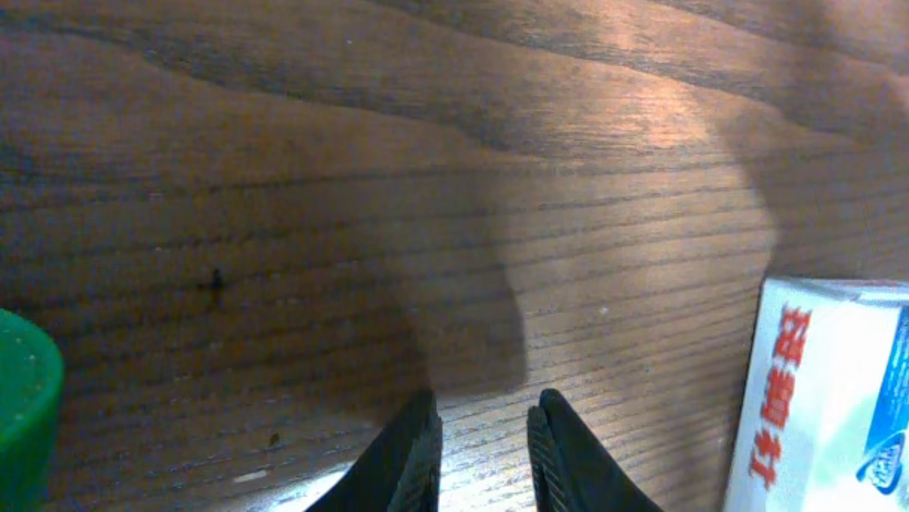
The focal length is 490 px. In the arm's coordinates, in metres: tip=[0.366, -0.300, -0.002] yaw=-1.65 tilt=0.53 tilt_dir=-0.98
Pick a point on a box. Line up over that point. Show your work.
Box: at (852, 355)
Going straight down, the gripper lands at: (462, 399)
Offset right in the image ≈ 0.085 m
Offset up in the image ≈ 0.007 m
Image right, in the arm's axes = (cos(yaw), sin(yaw)) = (cos(-1.65), sin(-1.65)) = (-0.079, -0.997)
Image up, in the arm's axes = (-sin(yaw), cos(yaw)) = (0.997, -0.079)
Move = offset right × image right + offset up × image up = 0.085 × (-0.079, -0.997) + 0.007 × (0.997, -0.079) = (0.000, -0.085) m
Target = tip + move = (0.366, -0.300) + (0.000, -0.085) = (0.366, -0.385) m
Distance to move = √(0.000² + (-0.085)²) = 0.085 m
Lined up to begin with (within 0.02 m)? 0.085 ≥ 0.02, so no
